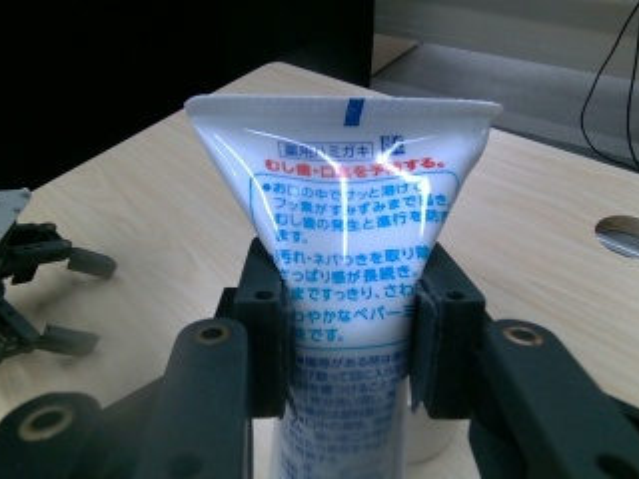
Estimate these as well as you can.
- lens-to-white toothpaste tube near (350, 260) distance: 8 centimeters
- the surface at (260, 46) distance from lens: 124 centimeters
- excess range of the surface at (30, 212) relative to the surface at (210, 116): 42 centimeters
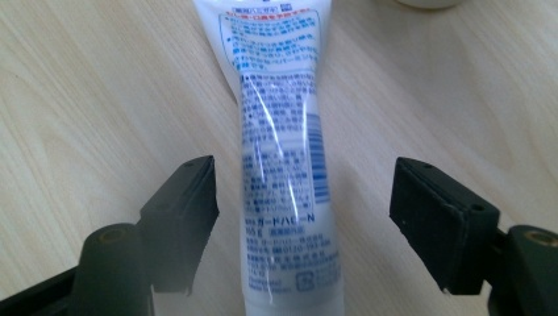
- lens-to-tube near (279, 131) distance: 10 centimeters
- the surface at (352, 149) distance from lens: 14 centimeters
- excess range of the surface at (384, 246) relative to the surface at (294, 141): 4 centimeters
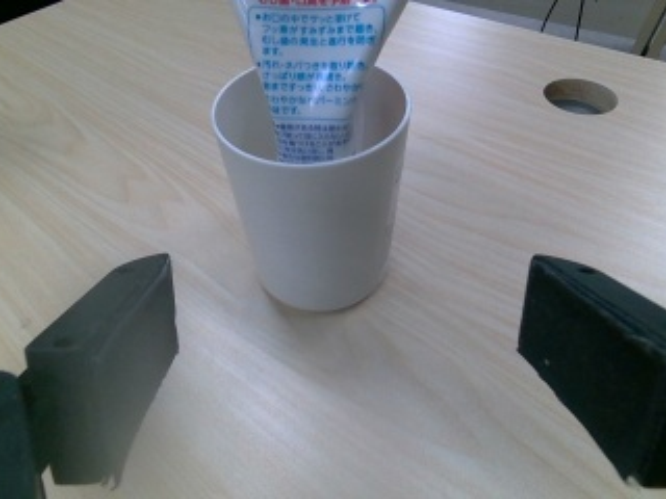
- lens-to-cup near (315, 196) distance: 16 centimeters
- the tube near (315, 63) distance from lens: 14 centimeters
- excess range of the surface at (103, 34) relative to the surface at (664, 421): 39 centimeters
